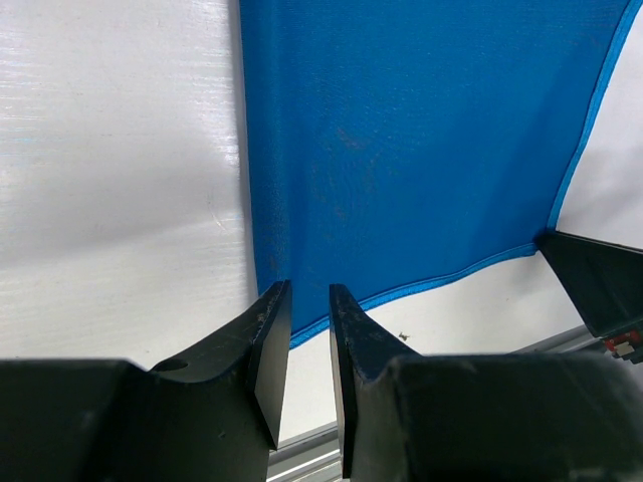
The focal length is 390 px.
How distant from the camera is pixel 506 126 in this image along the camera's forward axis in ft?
0.757

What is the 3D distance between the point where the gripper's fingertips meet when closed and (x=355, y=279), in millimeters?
85

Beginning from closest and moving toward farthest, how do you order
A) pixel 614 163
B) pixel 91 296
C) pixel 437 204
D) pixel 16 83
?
1. pixel 16 83
2. pixel 91 296
3. pixel 437 204
4. pixel 614 163

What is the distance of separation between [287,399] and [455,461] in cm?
24.9

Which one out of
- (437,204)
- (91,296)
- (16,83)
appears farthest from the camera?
(437,204)

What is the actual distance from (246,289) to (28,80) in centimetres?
12.0

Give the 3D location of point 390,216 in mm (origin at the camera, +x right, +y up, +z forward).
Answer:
(37, 17, 221)

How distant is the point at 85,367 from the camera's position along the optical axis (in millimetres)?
34

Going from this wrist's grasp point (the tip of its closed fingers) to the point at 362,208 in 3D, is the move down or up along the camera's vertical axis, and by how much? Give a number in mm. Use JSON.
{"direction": "up", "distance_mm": 36}

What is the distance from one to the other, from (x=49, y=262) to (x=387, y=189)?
0.156 m

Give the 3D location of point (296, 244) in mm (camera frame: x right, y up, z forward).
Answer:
(-14, 1, 198)

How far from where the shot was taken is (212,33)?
139 millimetres

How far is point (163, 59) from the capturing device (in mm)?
135

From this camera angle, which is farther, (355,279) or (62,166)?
(355,279)

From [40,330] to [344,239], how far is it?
143 millimetres

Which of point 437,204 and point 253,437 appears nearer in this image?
point 253,437

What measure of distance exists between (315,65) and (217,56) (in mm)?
40

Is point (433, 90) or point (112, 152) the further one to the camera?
point (433, 90)

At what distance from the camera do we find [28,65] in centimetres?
12.0

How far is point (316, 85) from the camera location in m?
0.165

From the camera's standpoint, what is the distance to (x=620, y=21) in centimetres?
23.6

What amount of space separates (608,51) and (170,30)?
0.260 m

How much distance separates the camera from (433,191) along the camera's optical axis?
0.746ft

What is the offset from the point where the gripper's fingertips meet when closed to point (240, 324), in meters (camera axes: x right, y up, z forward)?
(-0.015, -0.004, -0.050)

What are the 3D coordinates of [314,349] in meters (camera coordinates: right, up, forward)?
(-0.006, -0.066, 0.250)

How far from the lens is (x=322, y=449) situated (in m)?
0.314

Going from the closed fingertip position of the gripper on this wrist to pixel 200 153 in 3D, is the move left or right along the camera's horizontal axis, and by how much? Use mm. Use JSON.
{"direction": "left", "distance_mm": 44}
